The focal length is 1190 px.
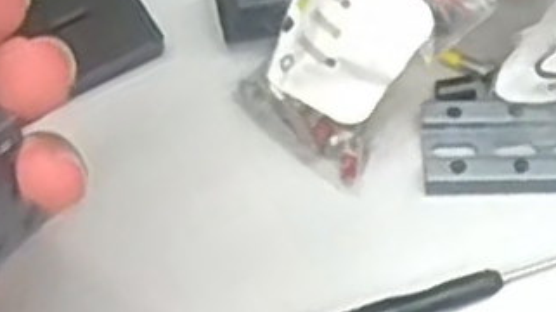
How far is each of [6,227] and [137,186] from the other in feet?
0.27

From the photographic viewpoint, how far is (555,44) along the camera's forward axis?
307 mm

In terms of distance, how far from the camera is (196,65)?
1.047ft

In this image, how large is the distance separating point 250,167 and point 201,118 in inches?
0.74

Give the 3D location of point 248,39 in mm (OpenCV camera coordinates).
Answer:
(-8, -31, 323)

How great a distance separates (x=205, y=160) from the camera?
0.30 m

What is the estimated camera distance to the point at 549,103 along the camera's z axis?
0.30 meters

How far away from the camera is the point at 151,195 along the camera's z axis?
0.984 ft

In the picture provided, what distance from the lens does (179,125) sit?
31.0 centimetres

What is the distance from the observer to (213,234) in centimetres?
29.5

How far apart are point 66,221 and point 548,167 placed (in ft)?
0.39

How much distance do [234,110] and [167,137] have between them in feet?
0.06

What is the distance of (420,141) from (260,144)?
0.04 m

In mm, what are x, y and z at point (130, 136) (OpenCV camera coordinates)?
(-37, -5, 308)

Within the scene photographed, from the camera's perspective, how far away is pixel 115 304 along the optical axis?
0.939 feet

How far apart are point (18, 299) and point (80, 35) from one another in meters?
0.07

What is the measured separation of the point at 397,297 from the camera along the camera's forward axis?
0.922 feet

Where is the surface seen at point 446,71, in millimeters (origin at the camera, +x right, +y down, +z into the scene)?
(45, -22, 314)
